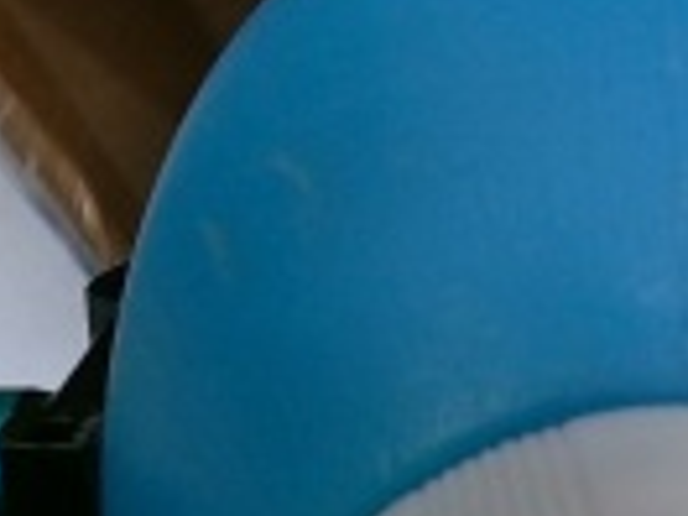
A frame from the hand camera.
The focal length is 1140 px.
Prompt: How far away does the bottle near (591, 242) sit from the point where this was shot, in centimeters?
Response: Looks like 8.0 cm.

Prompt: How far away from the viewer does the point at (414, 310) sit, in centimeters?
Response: 8.1 cm.

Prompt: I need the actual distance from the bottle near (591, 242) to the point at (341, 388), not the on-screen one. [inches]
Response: About 0.8 in apart.

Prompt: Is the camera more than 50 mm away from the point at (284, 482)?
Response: yep

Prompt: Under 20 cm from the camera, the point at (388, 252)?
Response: yep

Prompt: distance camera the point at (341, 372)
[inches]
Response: About 3.2 in from the camera.

